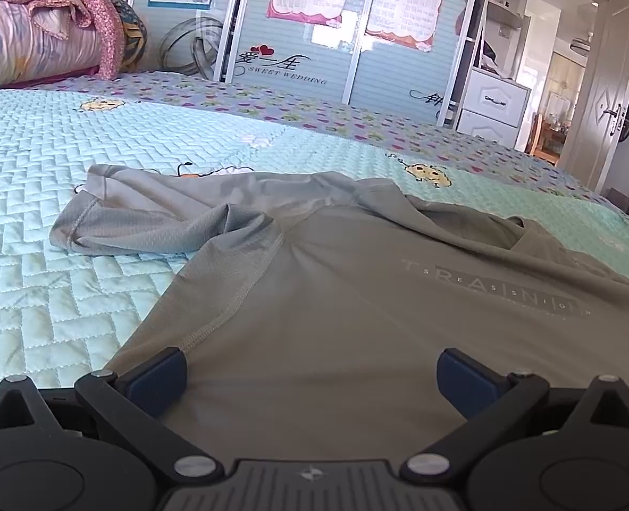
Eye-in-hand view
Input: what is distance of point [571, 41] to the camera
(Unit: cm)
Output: Estimated at 355.4 centimeters.
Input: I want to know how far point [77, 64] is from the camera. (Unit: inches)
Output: Maybe 37.2 inches.
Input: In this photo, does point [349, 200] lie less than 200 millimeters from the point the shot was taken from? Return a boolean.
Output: False
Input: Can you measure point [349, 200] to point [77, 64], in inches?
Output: They're about 42.9 inches apart.
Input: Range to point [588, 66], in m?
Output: Its depth is about 2.344 meters.
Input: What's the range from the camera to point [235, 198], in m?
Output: 0.324 meters.
